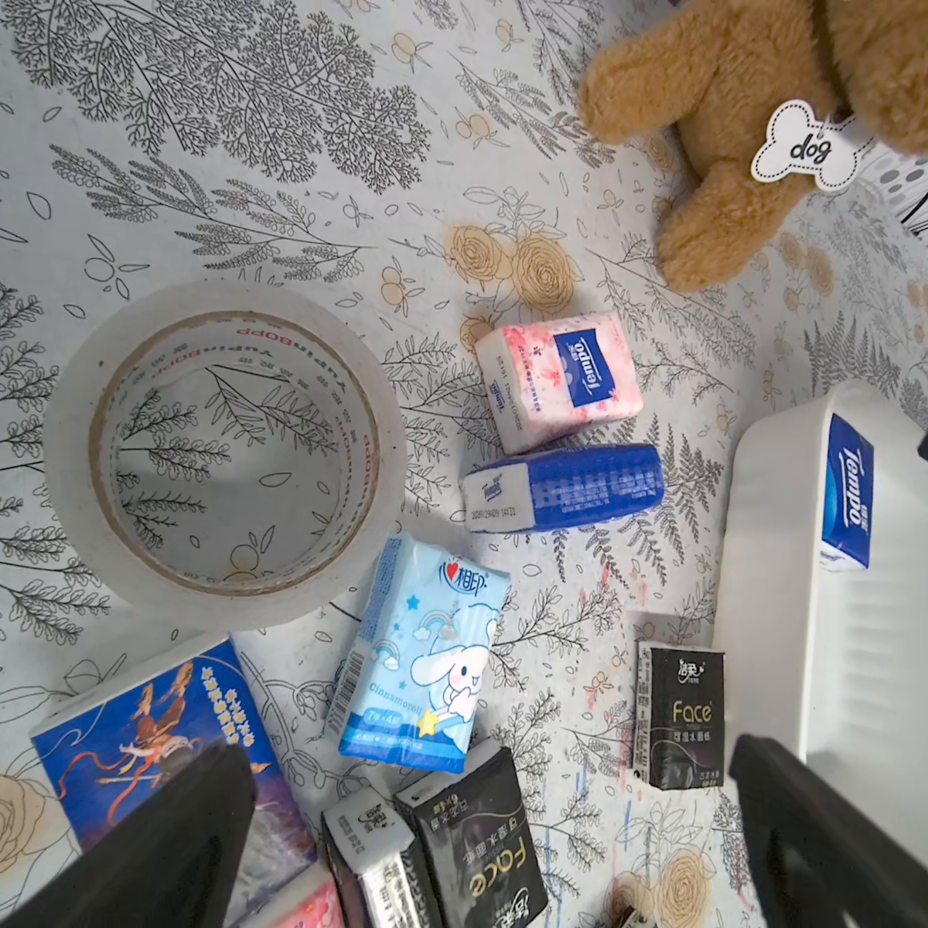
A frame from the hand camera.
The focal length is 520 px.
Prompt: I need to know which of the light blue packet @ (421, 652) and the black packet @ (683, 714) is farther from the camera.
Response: the black packet

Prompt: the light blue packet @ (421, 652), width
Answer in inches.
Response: 2.0 inches

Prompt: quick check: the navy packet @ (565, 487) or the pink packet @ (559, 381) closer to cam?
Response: the navy packet

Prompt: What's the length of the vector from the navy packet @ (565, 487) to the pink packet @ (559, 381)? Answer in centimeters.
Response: 5.5 centimeters

